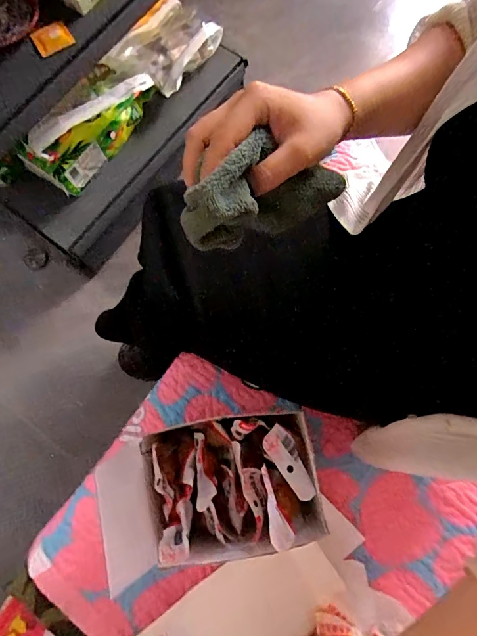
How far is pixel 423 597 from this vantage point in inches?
19.35

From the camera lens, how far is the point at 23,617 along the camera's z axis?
542mm

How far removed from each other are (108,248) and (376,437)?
80.9 centimetres

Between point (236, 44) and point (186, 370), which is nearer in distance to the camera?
point (186, 370)

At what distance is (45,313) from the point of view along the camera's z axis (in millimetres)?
1062

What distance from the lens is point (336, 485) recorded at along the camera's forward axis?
53.9 cm

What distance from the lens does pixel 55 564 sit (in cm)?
52.0

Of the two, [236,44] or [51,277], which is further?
[236,44]

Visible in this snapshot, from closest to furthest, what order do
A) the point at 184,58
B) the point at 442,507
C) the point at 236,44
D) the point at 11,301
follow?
the point at 442,507, the point at 184,58, the point at 11,301, the point at 236,44

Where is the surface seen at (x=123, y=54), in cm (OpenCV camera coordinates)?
(-27.4, -63.2, 90.9)

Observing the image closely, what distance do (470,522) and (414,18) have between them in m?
2.199

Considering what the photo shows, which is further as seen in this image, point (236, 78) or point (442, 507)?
point (236, 78)

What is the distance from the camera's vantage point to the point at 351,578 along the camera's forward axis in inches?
19.76

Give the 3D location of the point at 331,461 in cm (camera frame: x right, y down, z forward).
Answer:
(13.3, 20.3, 55.1)

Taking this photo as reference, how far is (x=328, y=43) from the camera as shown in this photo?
142.6 centimetres

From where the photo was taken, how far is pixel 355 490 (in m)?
0.534

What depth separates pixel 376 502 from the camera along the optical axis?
0.529 metres

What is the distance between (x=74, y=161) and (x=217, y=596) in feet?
2.796

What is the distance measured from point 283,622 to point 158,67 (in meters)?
1.188

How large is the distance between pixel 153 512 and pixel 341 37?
172.0 cm

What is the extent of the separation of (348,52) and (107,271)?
1.289 metres

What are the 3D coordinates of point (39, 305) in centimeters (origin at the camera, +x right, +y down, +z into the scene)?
(-52.8, -3.4, 104.7)

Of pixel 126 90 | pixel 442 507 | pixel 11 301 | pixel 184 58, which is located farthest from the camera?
pixel 11 301
